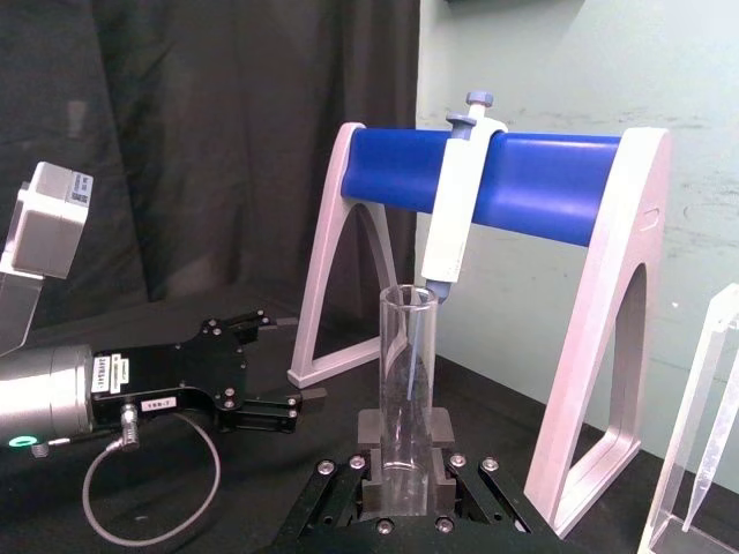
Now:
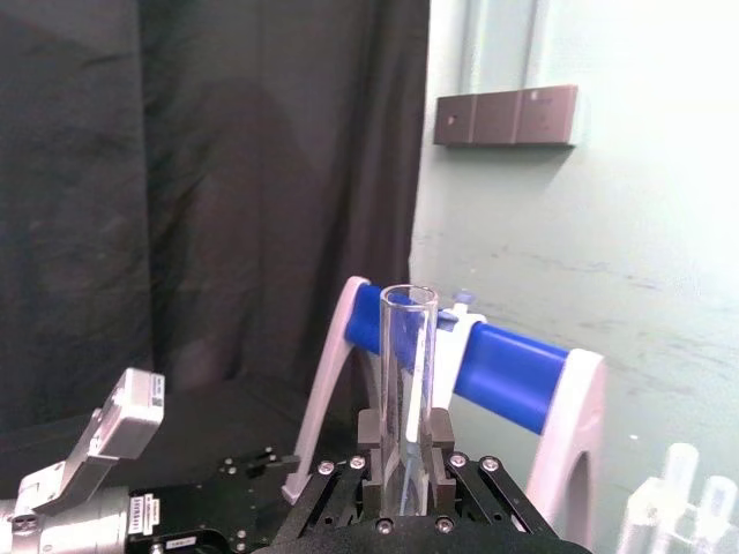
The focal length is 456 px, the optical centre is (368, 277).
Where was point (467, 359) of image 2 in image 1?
[487, 178]
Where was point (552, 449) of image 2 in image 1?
[604, 255]
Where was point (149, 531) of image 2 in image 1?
[117, 389]
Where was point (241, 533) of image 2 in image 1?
[230, 392]
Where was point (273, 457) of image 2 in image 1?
[265, 320]
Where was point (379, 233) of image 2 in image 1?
[378, 112]
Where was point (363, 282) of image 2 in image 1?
[357, 126]
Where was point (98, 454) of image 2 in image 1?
[13, 268]
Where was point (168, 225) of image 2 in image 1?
[135, 105]
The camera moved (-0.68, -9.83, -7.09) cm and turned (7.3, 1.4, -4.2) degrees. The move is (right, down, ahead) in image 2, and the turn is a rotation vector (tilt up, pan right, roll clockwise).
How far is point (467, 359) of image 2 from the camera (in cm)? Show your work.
Same point in image 1: (487, 178)
Lens distortion: small
Corrected for the turn = (487, 178) rotated by (-7.3, -1.4, 4.2) degrees = (478, 246)
Parallax in y = 246 - 359 = -113 px
Pixels from centre = 246 - 277 = -31 px
Depth = (focal length × move down - pixels from centre × move ahead) / parallax = (456 × (-9.83) - (-31) × (-7.09)) / (-113) = (-4482.48 - 219.79) / (-113) = -4702.27 / (-113) = 41.6 cm
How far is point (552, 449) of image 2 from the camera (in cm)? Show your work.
Same point in image 1: (604, 255)
Lens distortion: small
Corrected for the turn = (604, 255) rotated by (-7.3, -1.4, 4.2) degrees = (590, 330)
Parallax in y = 330 - 449 = -119 px
Pixels from centre = 330 - 277 = 53 px
Depth = (focal length × move down - pixels from centre × move ahead) / parallax = (456 × (-9.83) - 53 × (-7.09)) / (-119) = (-4482.48 - (-375.77)) / (-119) = -4106.71 / (-119) = 34.5 cm
